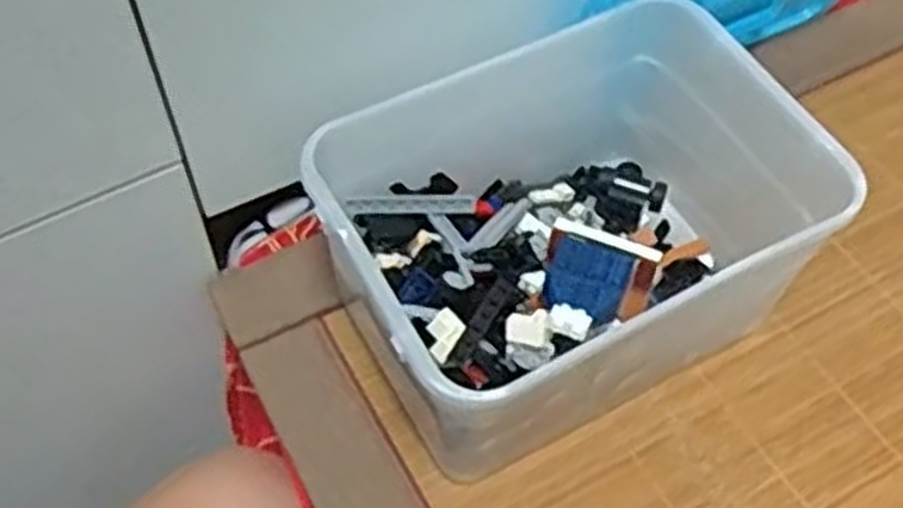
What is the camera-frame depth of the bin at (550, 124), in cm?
46.9
